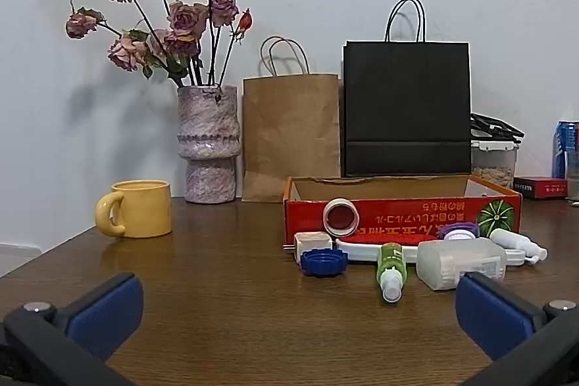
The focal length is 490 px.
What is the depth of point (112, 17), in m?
1.091
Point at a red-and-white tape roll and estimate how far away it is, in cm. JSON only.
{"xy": [340, 217], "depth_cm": 63.0}
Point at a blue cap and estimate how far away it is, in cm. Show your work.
Location: (322, 262)
Edge pixels: (300, 263), (347, 263)
Size in the image = 347 - 300 = 47 px
Real size ≈ 5.5 cm
Distance = focal length × real size / size in the image = 490 × 5.5 / 47 = 57.3 cm
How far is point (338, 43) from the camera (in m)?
1.068
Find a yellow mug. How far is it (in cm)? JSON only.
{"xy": [135, 208], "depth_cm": 71.1}
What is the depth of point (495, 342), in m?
0.112
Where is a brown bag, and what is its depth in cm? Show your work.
Location: (291, 126)
Edge pixels: (243, 119), (339, 119)
Size in the image = 339 - 243 = 96 px
Real size ≈ 20.9 cm
Distance = focal length × real size / size in the image = 490 × 20.9 / 96 = 106.7 cm
